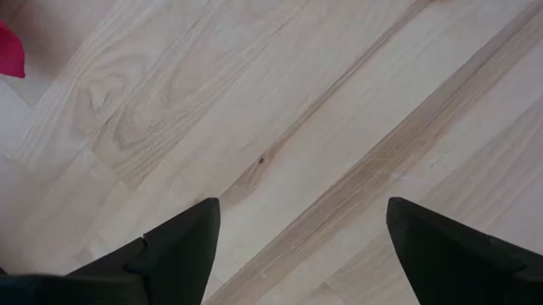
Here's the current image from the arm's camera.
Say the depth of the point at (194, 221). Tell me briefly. Close to 8.4 centimeters.
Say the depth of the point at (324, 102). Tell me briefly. Close to 19.4 centimeters.
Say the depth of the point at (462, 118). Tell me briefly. Close to 18.4 centimeters.
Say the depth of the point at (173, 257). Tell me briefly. Close to 7.0 centimeters.
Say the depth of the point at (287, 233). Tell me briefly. Close to 20.7 centimeters.
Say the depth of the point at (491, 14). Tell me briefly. Close to 17.6 centimeters.
